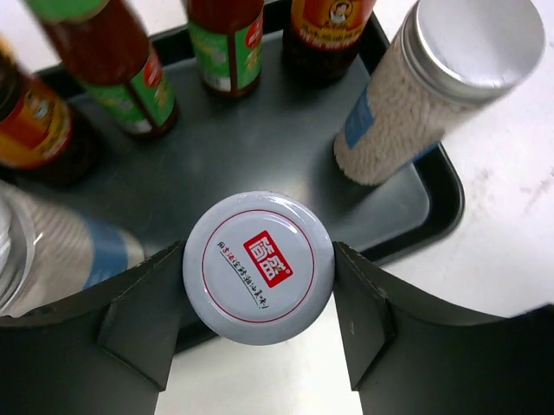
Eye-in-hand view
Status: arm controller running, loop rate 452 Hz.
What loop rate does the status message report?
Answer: The reported loop rate is 452 Hz.
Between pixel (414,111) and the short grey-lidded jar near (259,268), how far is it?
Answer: As the crow flies, the short grey-lidded jar near (259,268) to pixel (414,111) is 0.112 m.
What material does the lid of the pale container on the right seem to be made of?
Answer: It seems to be made of silvery metal.
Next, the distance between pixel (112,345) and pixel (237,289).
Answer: The actual distance between pixel (112,345) and pixel (237,289) is close to 0.053 m.
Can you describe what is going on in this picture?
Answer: A black gripper holds a container with a round white lid near the edge of a dark tray. Several sauce-type bottles and a couple of pale, metal-topped containers stand on the tray. The surface beneath is white.
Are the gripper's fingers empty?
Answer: No, they aren't.
